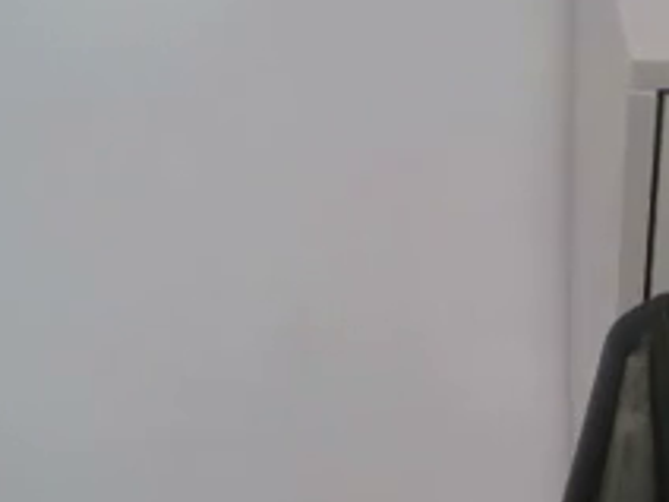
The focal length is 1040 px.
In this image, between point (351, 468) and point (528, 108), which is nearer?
point (528, 108)

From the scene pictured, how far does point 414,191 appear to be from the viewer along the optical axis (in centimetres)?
62.3

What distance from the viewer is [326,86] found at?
593 millimetres

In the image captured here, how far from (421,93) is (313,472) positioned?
0.319 meters

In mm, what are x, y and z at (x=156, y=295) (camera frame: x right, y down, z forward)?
(-106, 29, 691)

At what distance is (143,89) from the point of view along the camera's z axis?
24.01 inches

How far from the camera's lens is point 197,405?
2.449 feet

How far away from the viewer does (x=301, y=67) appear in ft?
1.935

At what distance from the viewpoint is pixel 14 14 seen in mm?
595

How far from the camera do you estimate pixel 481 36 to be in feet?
1.843

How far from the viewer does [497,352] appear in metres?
0.687

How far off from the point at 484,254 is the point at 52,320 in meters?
0.277

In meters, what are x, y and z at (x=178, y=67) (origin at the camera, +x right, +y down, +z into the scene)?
(-0.078, -0.095, 0.600)

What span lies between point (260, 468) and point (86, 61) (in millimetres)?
318

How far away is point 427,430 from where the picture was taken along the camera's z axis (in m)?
0.736

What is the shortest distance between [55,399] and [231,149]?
24.3cm

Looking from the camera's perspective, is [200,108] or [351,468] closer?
[200,108]

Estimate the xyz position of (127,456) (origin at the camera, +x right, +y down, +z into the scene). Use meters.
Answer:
(-0.143, 0.148, 0.781)

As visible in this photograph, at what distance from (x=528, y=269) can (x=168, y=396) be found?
0.870 feet

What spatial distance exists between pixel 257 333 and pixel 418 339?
103 mm
